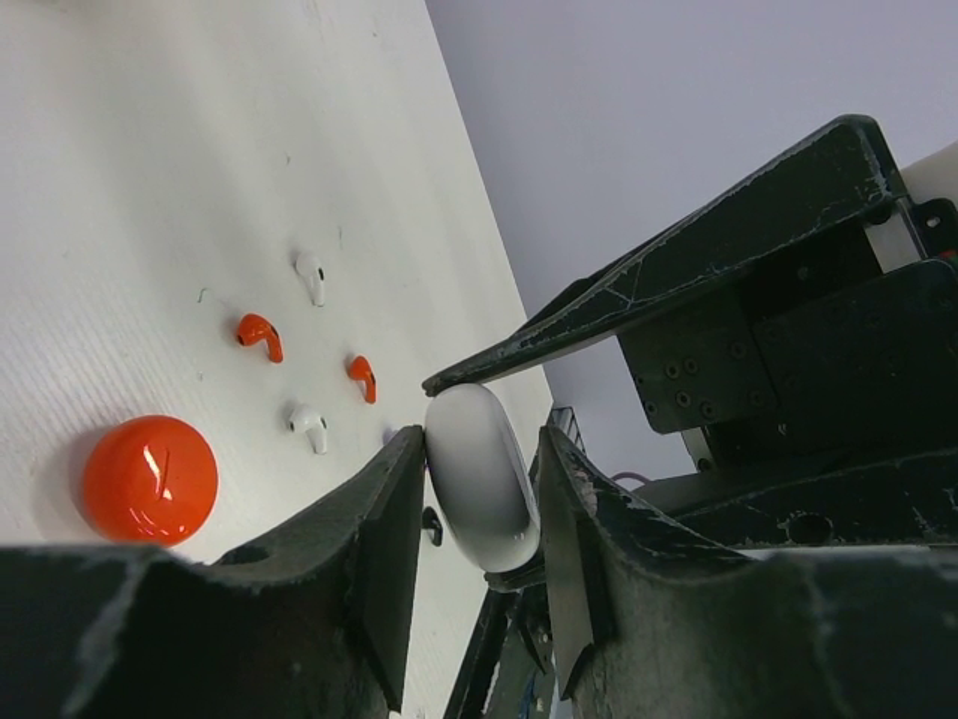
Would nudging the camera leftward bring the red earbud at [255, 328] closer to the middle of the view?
yes
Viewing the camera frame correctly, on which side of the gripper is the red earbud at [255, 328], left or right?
left
